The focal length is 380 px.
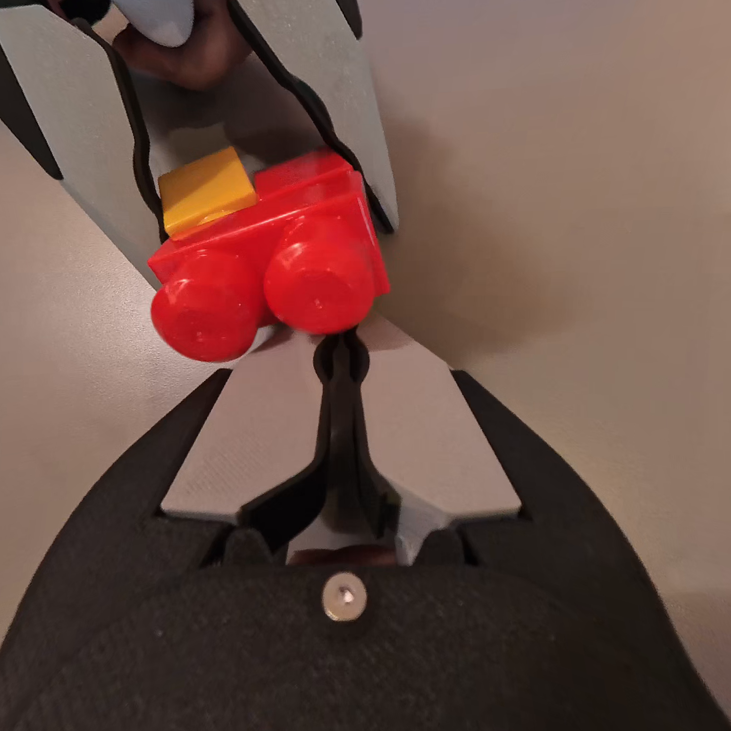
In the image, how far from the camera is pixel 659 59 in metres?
0.169

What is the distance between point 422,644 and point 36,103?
152 mm

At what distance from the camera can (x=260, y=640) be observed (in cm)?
4.8

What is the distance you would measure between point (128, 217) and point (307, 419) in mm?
94

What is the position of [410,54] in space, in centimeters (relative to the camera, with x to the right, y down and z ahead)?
(2.2, -15.2, 17.4)

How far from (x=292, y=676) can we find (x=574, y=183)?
18.7 centimetres

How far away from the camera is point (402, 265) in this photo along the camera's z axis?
0.514 ft

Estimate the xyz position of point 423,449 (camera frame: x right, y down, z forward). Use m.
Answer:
(0.011, 0.016, 0.077)

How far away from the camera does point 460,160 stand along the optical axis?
164 mm

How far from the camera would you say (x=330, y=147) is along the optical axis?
0.432ft

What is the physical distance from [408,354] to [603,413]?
8.7cm

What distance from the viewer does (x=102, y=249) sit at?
16.1 centimetres

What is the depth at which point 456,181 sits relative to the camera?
0.162 meters

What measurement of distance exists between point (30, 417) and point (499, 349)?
0.623ft

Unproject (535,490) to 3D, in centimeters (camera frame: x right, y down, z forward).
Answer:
(3.0, 2.2, 7.2)

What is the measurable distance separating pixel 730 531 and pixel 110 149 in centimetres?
23.1

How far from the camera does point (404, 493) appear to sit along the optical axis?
70mm

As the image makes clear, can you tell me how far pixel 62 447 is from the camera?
0.147 meters
